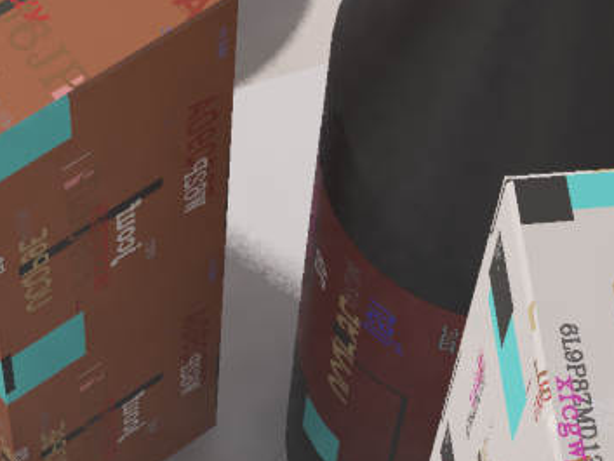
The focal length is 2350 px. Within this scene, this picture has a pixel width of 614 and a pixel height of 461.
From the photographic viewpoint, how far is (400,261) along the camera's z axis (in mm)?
455

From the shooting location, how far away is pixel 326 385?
532mm

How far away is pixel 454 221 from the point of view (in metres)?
0.432

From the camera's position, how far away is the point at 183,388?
57.3cm

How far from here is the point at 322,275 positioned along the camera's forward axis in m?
0.498

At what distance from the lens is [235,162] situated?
0.647 m

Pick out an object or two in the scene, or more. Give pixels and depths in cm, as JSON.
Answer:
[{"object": "bottle", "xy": [498, 77], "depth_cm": 41.0}]

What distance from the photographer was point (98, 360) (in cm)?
52.3

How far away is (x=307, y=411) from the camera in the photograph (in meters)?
0.558
